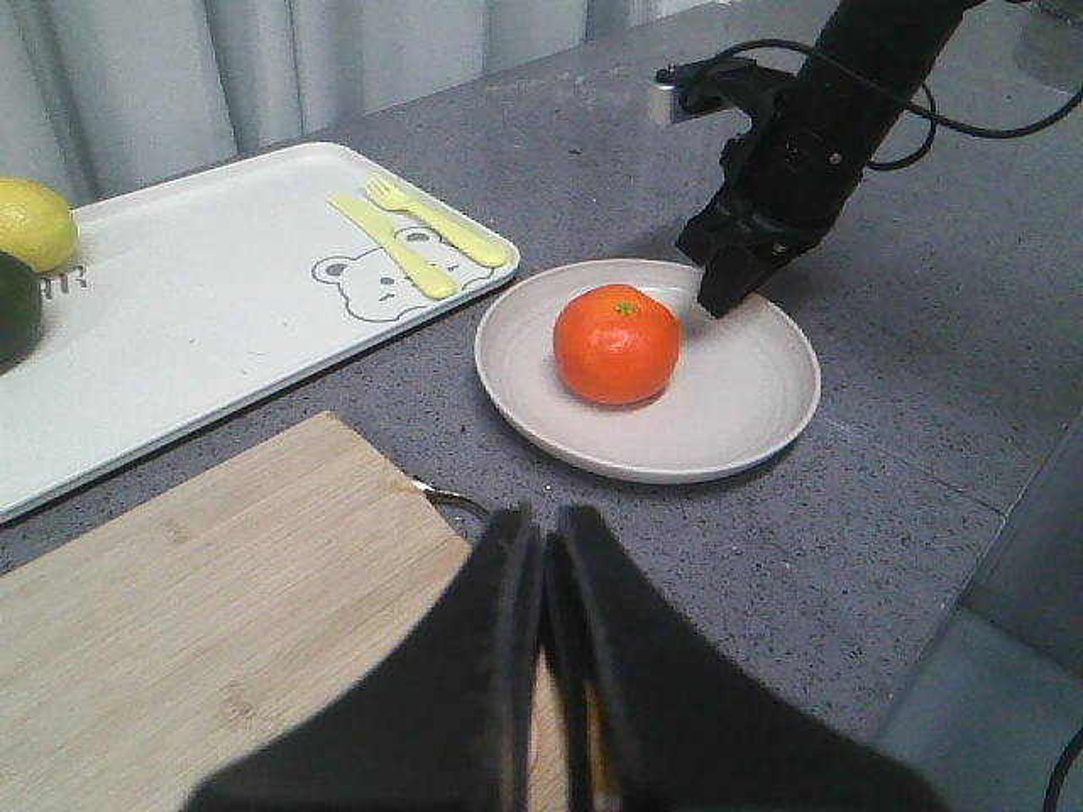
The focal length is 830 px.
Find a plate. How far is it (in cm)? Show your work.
Location: (738, 398)
Endpoints: (475, 354), (819, 388)
Size in pixels = √((819 - 475)² + (388 - 354)²) = 346 px
Real size ≈ 19.4 cm
Distance from the camera = focal length × real size / size in pixels = 830 × 19.4 / 346 = 46.5 cm
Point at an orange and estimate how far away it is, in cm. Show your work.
Location: (615, 334)
Endpoints: (554, 344), (679, 344)
Size in pixels = 679 - 554 = 125 px
Real size ≈ 6.9 cm
Distance from the camera = focal length × real size / size in pixels = 830 × 6.9 / 125 = 45.8 cm
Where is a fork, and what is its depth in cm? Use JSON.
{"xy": [486, 252], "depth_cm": 59.2}
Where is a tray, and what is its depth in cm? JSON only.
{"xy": [215, 286], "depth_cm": 55.5}
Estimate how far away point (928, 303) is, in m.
0.577
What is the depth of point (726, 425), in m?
0.469
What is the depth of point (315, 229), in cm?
61.9
